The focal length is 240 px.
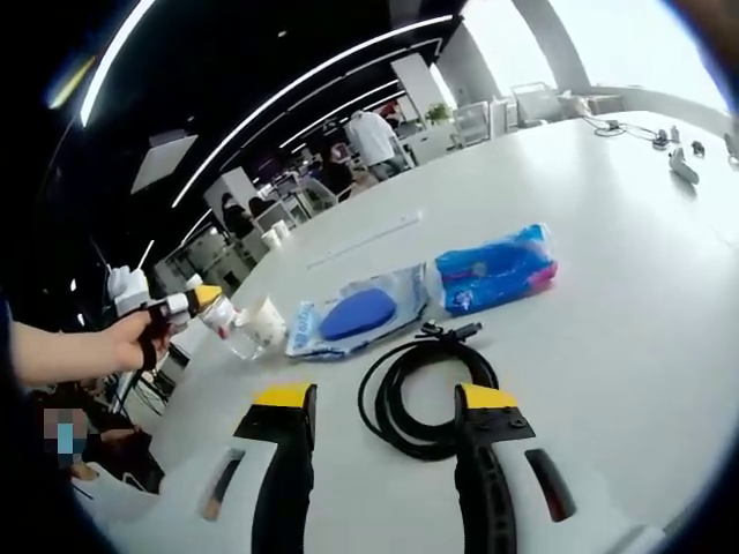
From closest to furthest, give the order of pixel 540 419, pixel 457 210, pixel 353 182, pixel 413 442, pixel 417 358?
1. pixel 540 419
2. pixel 413 442
3. pixel 417 358
4. pixel 457 210
5. pixel 353 182

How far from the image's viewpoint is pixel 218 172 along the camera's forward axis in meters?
4.31

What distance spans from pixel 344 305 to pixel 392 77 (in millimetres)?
6172

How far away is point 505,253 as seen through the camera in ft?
0.78

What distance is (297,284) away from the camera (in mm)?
535

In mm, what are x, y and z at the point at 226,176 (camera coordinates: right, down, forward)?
(-3650, -2460, 4511)

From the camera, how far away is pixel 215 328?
12.69 inches

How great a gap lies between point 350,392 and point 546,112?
229.6cm

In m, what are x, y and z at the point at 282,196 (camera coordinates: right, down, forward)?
(-1.450, -1.218, 3.199)

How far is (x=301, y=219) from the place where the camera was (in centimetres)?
303.7

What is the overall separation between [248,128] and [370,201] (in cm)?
483.8

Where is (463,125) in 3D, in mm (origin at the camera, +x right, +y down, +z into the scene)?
(1022, -1941, 2477)

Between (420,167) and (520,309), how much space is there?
862 millimetres

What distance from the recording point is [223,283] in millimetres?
4190

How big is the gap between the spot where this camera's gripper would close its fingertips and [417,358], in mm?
95

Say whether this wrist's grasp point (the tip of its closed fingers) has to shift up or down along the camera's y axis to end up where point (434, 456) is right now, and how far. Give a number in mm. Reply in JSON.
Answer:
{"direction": "down", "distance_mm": 72}

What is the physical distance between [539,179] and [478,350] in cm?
39.4

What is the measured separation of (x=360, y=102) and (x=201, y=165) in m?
3.79

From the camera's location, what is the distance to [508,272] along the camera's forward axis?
0.23 meters

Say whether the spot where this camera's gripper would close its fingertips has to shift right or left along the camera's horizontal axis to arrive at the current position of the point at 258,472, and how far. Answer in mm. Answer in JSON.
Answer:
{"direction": "left", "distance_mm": 41}

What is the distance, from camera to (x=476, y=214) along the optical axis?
0.40 metres

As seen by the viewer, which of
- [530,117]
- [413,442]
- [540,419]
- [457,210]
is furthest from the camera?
[530,117]

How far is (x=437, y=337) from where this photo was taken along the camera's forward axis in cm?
21.5

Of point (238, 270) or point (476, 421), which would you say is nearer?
point (476, 421)

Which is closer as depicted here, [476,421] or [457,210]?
[476,421]

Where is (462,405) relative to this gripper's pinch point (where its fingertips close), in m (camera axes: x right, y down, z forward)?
(0.022, -0.004, -0.041)

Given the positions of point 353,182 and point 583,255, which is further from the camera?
point 353,182
